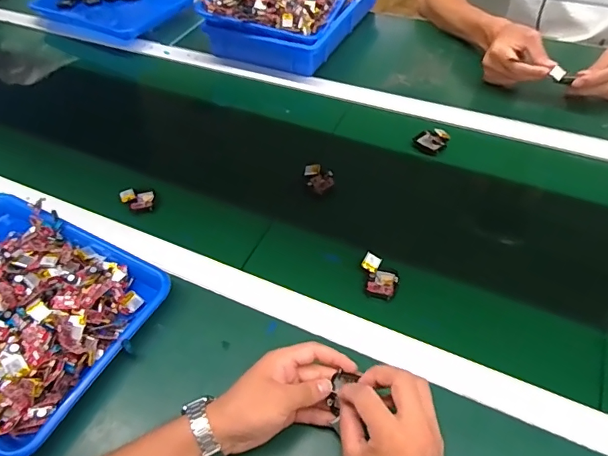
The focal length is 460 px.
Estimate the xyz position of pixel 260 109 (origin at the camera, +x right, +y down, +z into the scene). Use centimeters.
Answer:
(-9.3, -24.6, 97.3)

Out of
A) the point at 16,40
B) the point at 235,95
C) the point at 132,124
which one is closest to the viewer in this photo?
the point at 235,95

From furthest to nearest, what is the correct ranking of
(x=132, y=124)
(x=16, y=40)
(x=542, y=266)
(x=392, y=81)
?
(x=132, y=124)
(x=16, y=40)
(x=542, y=266)
(x=392, y=81)

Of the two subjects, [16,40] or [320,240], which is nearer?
[320,240]

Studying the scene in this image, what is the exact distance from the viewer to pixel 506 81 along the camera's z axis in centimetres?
78.4

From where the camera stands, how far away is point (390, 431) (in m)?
0.354

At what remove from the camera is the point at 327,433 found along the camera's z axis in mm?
445

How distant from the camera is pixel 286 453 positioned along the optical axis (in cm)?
43.4

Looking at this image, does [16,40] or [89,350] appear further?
[16,40]

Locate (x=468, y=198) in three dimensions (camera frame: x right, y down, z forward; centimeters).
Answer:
(38.4, -6.8, 113.1)

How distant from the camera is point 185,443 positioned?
1.272 ft

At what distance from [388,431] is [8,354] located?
382 millimetres

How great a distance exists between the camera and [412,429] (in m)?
0.359

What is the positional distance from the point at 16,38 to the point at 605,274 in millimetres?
1504

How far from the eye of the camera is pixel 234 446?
40.8cm

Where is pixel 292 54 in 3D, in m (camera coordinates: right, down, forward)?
(-0.024, -0.300, 0.823)

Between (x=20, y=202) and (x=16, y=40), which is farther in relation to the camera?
(x=16, y=40)

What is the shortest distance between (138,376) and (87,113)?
1179 mm

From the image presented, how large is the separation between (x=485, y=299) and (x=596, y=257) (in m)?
0.596

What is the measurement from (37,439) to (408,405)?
0.348 meters

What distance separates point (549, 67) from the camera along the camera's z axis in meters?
0.753

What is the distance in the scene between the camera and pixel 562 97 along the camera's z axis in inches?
31.78

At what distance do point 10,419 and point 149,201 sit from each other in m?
0.325
